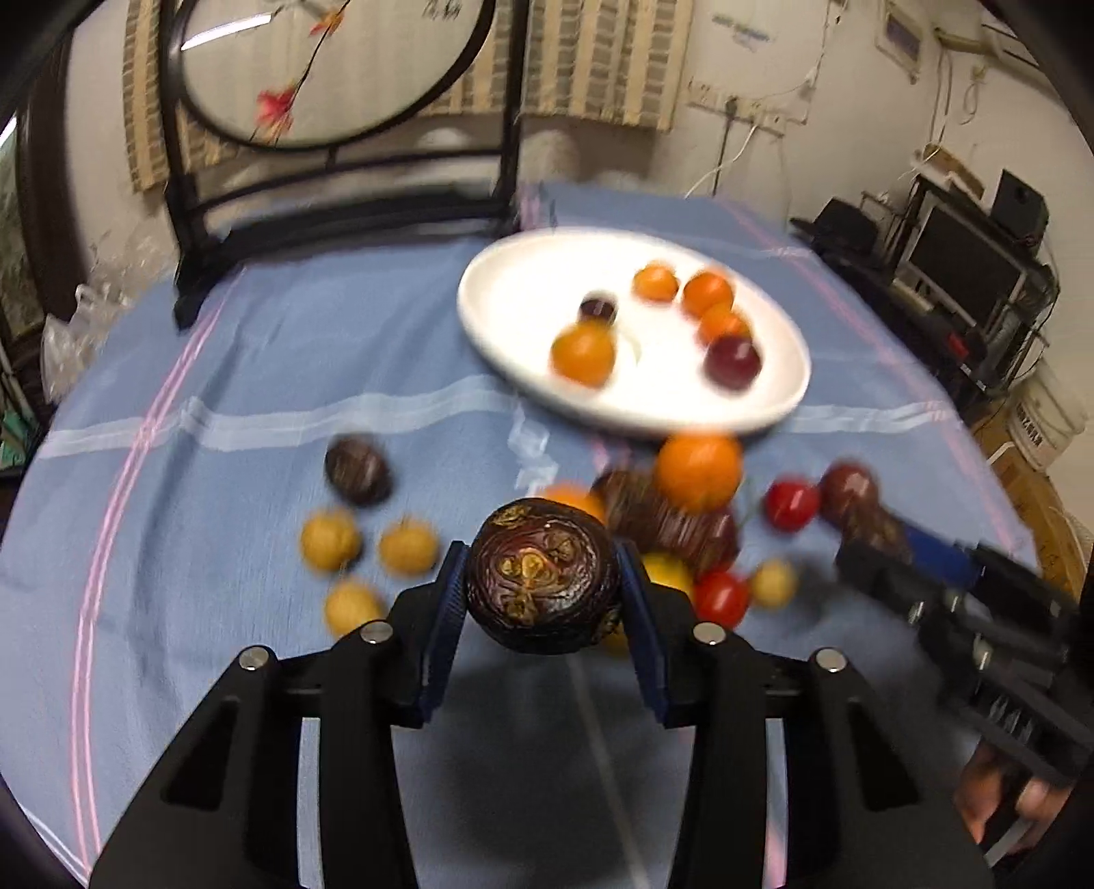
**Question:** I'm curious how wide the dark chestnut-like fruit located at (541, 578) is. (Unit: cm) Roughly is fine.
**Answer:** 4 centimetres

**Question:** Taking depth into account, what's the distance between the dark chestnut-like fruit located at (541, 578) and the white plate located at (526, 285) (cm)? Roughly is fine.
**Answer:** 27 centimetres

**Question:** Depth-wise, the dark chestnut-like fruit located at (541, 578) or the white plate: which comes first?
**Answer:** the dark chestnut-like fruit

